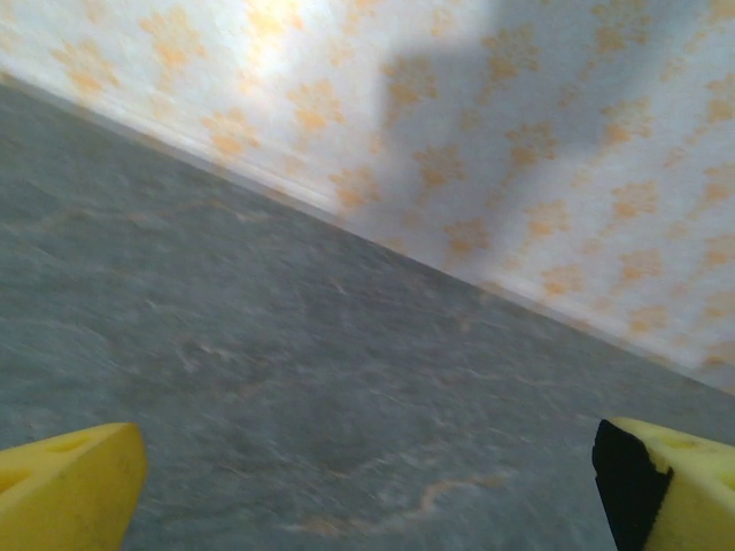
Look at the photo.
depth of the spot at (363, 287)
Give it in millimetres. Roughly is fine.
431
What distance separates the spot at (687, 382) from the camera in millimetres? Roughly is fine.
598
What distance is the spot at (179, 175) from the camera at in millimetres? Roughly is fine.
432
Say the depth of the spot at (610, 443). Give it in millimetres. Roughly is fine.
87
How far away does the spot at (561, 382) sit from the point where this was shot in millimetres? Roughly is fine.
461
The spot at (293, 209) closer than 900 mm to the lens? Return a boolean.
true
